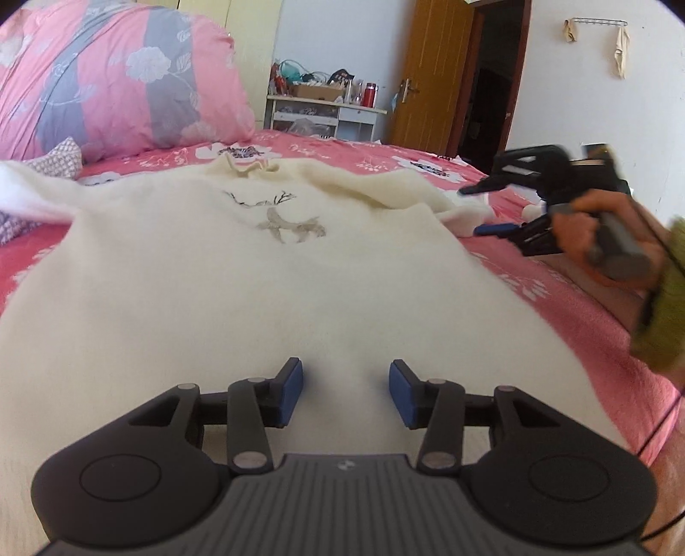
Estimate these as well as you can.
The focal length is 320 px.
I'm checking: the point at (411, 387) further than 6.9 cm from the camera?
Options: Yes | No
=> Yes
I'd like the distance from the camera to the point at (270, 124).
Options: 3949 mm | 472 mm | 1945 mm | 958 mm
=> 1945 mm
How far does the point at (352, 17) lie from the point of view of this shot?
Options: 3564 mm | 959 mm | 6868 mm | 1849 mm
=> 1849 mm
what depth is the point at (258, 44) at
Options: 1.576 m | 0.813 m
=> 1.576 m
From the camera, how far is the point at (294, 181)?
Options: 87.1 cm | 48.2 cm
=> 48.2 cm
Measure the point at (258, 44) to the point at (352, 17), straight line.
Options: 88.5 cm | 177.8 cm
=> 88.5 cm
